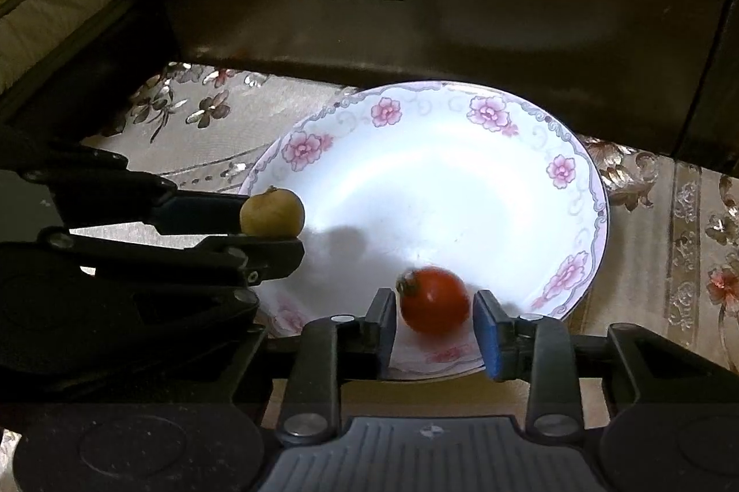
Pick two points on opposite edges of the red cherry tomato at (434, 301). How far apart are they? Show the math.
Real size ≈ 2.4 cm
Opposite edges: (428, 267), (440, 335)
Size in the image = √((440 - 428)² + (335 - 267)²) = 69 px
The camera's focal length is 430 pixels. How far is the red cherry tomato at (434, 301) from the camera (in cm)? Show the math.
Distance from the camera = focal length · real size / size in the image = 430 · 2.4 / 69 = 15.0 cm
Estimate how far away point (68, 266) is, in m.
0.073
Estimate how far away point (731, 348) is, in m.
0.157
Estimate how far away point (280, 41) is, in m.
0.306
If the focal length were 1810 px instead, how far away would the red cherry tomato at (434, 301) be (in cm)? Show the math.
Distance from the camera = focal length · real size / size in the image = 1810 · 2.4 / 69 = 63.0 cm
